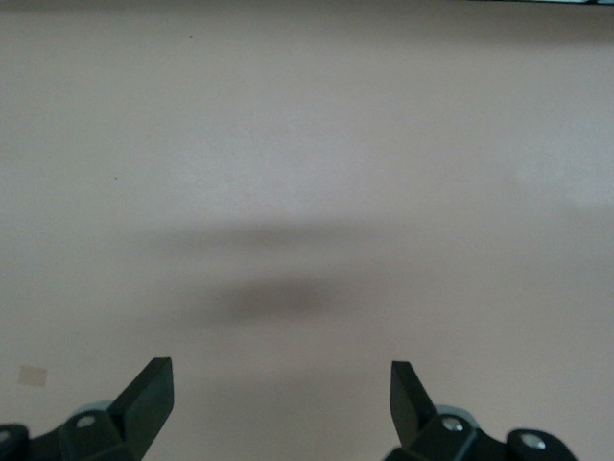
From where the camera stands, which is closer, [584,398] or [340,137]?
[340,137]

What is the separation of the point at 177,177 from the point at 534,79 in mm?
483

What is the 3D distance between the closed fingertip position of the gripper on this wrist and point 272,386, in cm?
35.3

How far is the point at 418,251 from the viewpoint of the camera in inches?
19.42

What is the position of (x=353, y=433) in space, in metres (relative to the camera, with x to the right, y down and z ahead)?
(0.060, 0.275, 0.504)

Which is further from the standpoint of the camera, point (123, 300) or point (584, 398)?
point (584, 398)

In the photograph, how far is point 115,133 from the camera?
0.43m

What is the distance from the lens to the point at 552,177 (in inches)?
19.99

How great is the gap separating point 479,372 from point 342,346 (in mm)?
203

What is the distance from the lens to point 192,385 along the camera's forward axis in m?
0.47

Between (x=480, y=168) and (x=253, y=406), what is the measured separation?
0.43 meters

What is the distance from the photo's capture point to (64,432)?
101 millimetres

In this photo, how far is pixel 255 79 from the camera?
1.474ft

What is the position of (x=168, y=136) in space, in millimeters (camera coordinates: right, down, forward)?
(-169, -114, 443)

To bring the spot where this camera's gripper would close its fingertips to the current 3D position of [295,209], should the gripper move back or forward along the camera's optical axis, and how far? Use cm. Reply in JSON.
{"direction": "forward", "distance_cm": 30.5}

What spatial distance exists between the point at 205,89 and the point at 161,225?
171 mm

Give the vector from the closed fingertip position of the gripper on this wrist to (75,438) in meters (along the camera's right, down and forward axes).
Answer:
(-0.052, -0.005, -0.066)

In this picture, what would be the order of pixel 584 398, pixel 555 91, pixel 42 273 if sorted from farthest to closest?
pixel 584 398 > pixel 555 91 > pixel 42 273

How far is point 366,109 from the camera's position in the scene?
18.46 inches

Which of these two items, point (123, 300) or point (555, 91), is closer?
point (123, 300)

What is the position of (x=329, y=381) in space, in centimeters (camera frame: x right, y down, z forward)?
(2.7, 19.9, 49.3)

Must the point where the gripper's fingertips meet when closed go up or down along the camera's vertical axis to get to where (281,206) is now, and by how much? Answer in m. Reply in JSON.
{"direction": "up", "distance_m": 0.092}

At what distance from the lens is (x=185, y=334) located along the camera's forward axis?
46.5 cm

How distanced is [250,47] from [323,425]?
1.622 ft

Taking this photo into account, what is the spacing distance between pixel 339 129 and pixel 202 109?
0.17 meters

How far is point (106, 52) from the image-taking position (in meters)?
0.43

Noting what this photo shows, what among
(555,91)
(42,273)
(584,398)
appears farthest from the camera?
(584,398)
